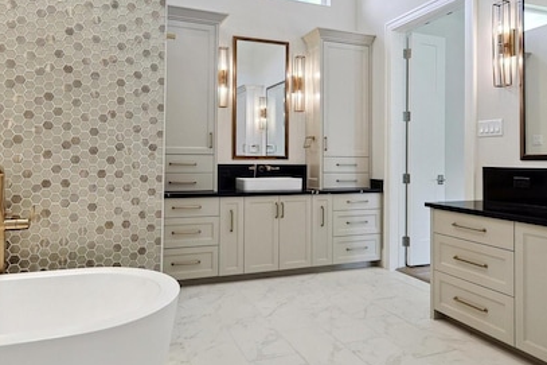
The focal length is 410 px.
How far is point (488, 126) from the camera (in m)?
3.076
